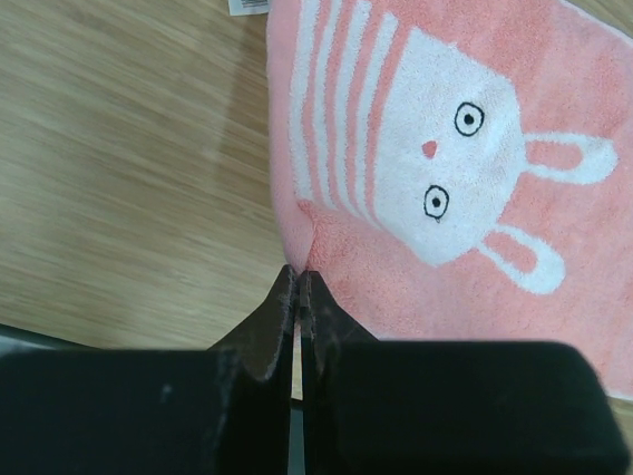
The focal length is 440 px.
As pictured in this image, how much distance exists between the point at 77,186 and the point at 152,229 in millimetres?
40

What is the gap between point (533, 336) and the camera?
29.9 centimetres

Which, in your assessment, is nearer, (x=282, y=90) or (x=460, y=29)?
(x=282, y=90)

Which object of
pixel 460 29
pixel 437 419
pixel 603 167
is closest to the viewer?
pixel 437 419

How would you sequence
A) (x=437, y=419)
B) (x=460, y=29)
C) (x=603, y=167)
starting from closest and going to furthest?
(x=437, y=419)
(x=460, y=29)
(x=603, y=167)

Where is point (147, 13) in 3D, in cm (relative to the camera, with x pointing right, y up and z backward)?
(-7.9, 10.5, -20.0)

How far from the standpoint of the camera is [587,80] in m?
0.269

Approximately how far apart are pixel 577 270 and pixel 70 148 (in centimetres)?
31.5

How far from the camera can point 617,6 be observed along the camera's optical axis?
0.271 metres

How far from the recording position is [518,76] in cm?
25.6

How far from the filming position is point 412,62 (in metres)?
0.236

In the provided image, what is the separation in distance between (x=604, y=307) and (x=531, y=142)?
0.453 ft

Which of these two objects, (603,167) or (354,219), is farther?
(603,167)

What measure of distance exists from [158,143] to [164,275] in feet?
0.227

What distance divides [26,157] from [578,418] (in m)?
0.234

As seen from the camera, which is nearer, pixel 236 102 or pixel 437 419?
pixel 437 419

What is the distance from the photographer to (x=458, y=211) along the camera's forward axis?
0.260 m

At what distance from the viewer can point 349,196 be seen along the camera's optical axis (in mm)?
230

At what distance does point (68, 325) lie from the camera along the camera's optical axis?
0.733 feet

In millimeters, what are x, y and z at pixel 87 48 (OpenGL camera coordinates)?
(-105, 87, -196)

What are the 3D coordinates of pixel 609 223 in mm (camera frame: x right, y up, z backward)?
(197, 9, -294)

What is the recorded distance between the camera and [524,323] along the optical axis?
0.294 meters

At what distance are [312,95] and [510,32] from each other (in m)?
0.127
